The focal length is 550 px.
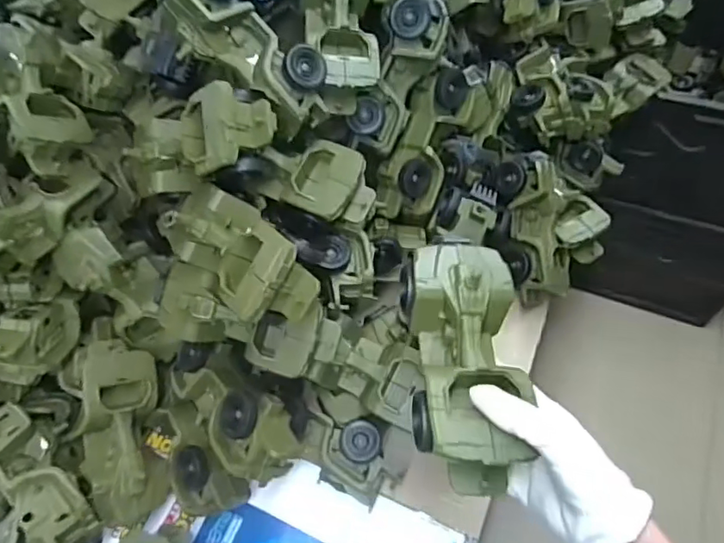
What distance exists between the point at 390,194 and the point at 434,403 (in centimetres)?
32.6

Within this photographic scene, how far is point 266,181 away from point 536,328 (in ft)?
1.322

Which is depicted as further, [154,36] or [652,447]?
[652,447]

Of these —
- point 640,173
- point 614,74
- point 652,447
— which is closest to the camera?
point 614,74

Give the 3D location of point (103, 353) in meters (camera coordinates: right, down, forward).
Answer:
(-0.280, 0.088, 0.590)

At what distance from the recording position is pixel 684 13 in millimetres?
1030

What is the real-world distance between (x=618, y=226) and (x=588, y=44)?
0.568 metres

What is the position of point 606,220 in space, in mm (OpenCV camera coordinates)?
(319, -69, 742)

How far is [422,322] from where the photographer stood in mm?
450

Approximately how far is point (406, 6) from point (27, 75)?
1.361 ft

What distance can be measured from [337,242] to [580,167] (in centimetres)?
42.5

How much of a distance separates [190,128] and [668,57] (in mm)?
1226

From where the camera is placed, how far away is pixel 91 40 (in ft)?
2.037

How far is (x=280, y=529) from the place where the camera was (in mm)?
625

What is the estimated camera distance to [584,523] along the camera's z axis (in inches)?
14.56

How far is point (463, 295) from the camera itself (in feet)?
1.407

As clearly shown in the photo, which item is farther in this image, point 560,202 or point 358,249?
point 560,202

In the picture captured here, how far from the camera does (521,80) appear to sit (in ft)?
2.551

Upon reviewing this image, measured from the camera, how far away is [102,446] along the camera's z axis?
0.600 m

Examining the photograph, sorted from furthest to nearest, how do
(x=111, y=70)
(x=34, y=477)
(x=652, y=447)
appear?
(x=652, y=447) > (x=111, y=70) > (x=34, y=477)

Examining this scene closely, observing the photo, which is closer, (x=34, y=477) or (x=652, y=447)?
(x=34, y=477)

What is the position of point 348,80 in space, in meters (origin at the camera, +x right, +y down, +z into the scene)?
(-0.015, -0.196, 0.556)

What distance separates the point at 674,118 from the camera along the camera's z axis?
1.050 metres
